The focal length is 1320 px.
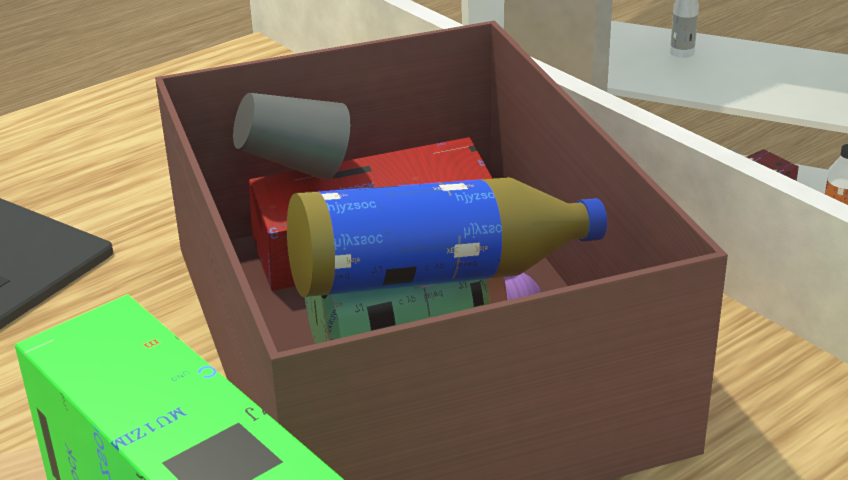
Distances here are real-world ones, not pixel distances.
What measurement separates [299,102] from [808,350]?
451 mm

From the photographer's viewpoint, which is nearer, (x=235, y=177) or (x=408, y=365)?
(x=408, y=365)

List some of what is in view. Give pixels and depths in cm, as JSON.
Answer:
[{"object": "bottle", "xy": [429, 234], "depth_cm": 87.0}]

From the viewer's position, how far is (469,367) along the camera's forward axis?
0.819 meters

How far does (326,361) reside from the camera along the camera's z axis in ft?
2.556

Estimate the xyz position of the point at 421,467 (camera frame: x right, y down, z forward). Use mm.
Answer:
(-2, 147, 850)

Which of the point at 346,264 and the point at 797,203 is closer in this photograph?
the point at 346,264

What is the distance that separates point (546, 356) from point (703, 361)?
122mm

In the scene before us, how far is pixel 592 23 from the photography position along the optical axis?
1924mm

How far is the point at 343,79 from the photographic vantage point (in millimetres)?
1136

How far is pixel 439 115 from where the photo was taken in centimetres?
118.8

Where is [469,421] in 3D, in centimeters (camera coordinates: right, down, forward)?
(2.9, 11.6, 84.3)

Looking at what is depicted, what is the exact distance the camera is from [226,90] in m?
1.105

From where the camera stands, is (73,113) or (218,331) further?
(73,113)

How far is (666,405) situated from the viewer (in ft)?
2.945

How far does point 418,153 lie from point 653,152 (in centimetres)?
20.0

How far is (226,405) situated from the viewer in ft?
1.820

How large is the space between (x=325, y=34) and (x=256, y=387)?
0.682 metres
